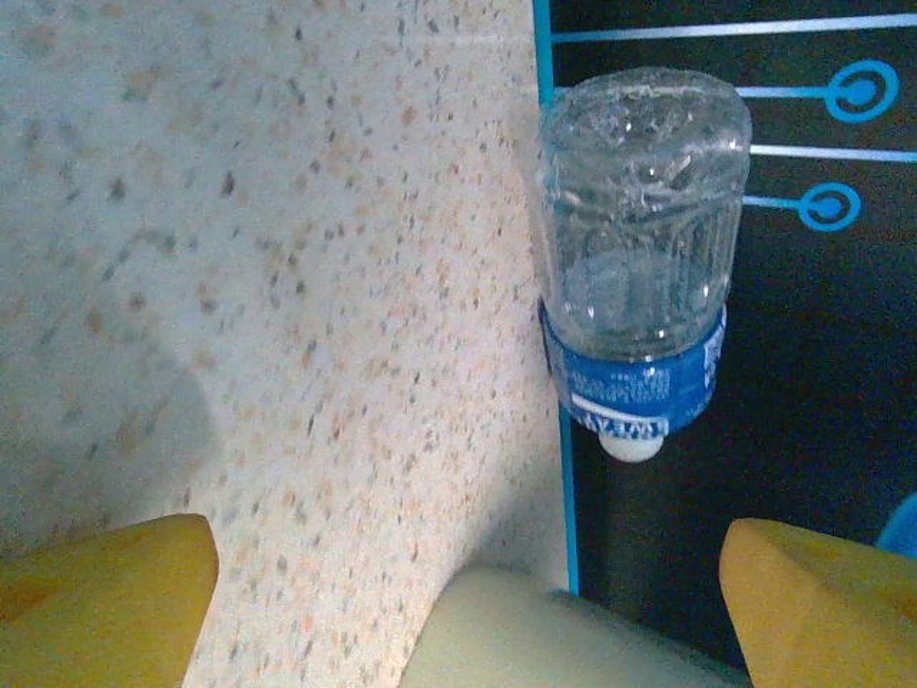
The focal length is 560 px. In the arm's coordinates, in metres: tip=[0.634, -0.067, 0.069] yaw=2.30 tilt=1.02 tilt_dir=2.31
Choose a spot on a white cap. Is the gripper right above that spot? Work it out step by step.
White cap: at (625, 450)
Spot straight below the gripper: (260, 449)
Gap right in the picture ≈ 0.150 m
Gap up in the picture ≈ -0.080 m
Picture right, in the arm's axes = (cos(yaw), sin(yaw)) = (cos(2.30), sin(2.30)) = (-0.666, 0.746)
Picture up, in the arm's axes = (-sin(yaw), cos(yaw)) = (-0.746, -0.666)
Move = gap right × picture right + gap up × picture up = 0.150 × (-0.666, 0.746) + (-0.080) × (-0.746, -0.666) = (-0.040, 0.165) m
Target = tip + move = (0.634, -0.067) + (-0.040, 0.165) = (0.594, 0.098) m
Length of the move = √((-0.040)² + 0.165²) = 0.170 m
Lined up (within 0.02 m)? 0.170 ≥ 0.02, so no
